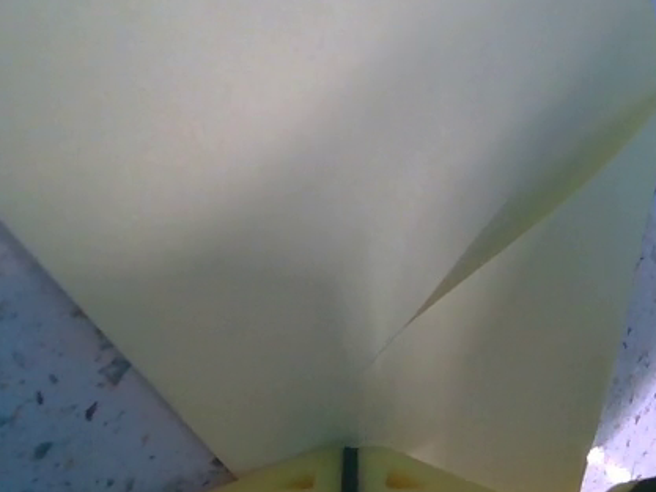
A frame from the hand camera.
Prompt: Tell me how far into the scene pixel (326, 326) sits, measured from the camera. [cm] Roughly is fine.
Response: About 8 centimeters from the camera.

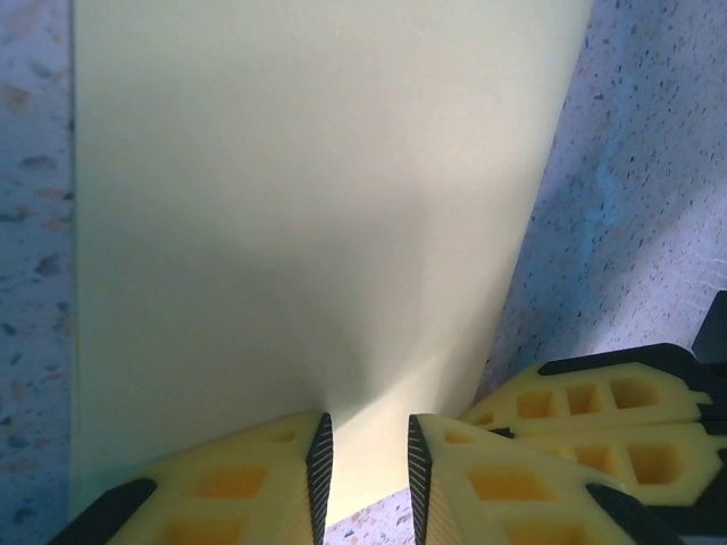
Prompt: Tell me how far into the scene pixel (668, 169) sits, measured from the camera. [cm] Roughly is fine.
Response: About 17 centimeters from the camera.

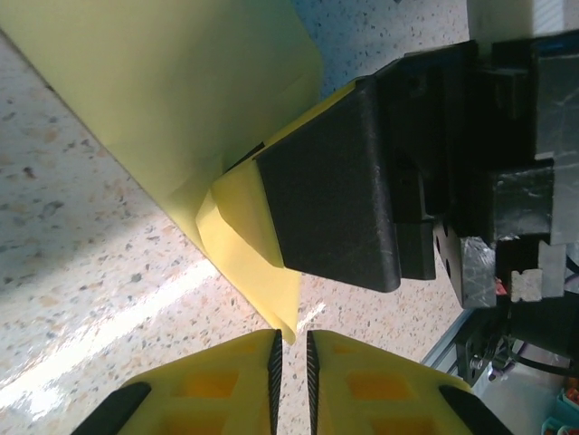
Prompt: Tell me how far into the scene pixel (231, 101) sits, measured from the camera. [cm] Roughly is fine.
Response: About 14 centimeters from the camera.

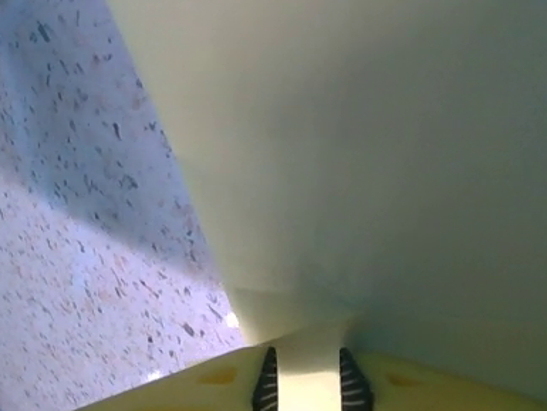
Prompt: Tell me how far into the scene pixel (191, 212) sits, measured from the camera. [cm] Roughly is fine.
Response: About 11 centimeters from the camera.

